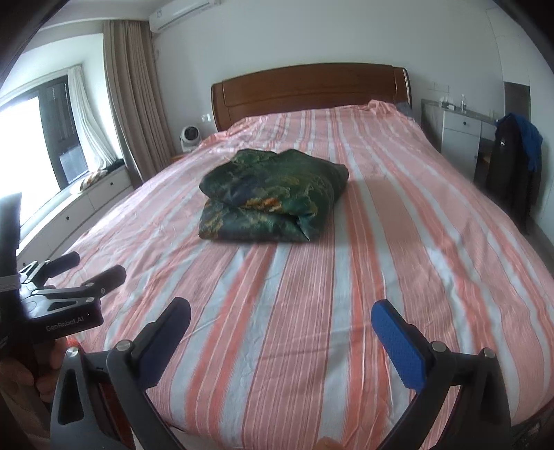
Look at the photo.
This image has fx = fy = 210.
> Can the camera see the striped bed right now? True or false?
True.
> Where in the image do you see the dark green patterned garment, and how far from the camera (in centimetres)? (Use 'none' if it's out of view.)
<273, 197>, 40.6 cm
